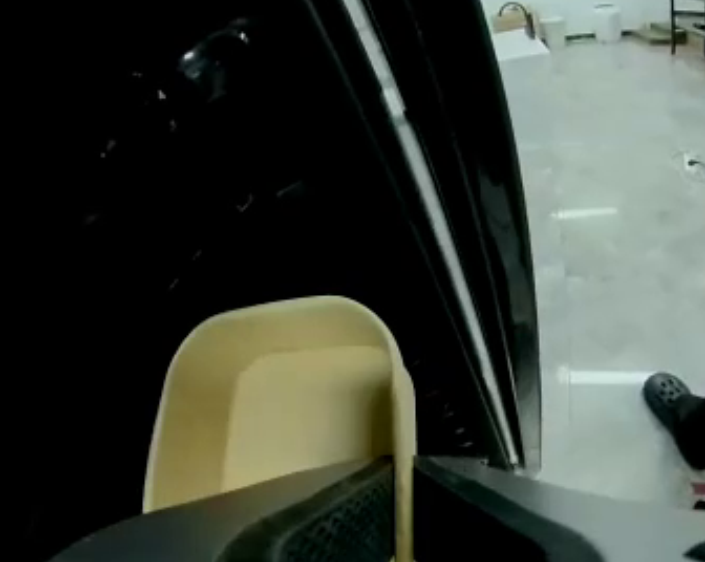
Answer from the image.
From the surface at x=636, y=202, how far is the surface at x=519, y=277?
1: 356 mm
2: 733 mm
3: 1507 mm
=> 3
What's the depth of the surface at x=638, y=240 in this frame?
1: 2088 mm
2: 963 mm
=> 2
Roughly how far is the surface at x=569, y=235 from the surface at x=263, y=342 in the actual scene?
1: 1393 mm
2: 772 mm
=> 1
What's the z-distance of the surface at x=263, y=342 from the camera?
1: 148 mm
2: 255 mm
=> 1
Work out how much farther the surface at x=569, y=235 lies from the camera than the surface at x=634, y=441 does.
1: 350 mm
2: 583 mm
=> 2
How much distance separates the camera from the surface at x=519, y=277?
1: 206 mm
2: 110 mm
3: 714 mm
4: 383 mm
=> 1
